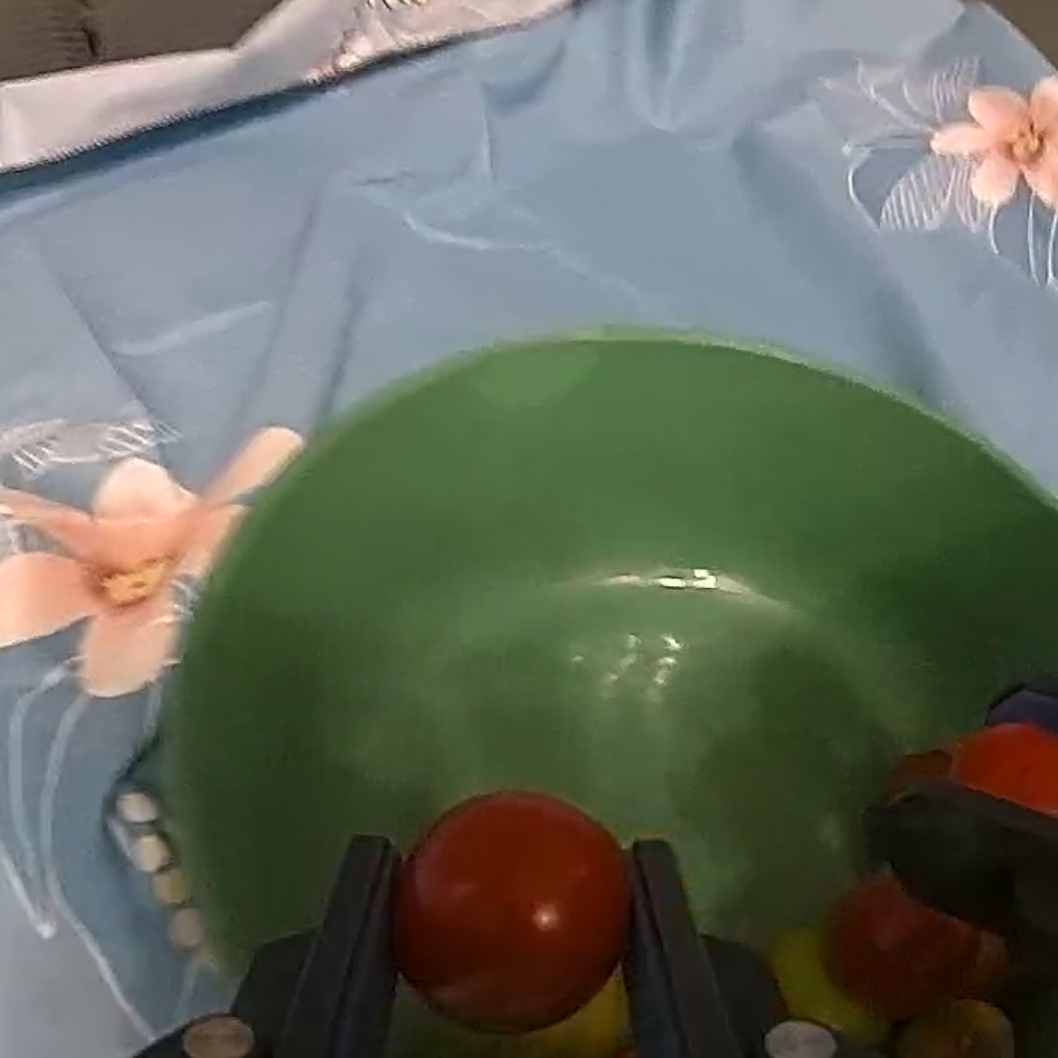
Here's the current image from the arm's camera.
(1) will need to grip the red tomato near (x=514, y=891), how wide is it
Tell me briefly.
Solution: Maybe 0.027 meters.
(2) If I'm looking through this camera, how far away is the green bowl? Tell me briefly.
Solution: It's about 0.254 meters away.
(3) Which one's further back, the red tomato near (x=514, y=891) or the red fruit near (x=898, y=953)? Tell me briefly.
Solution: The red fruit, by depth.
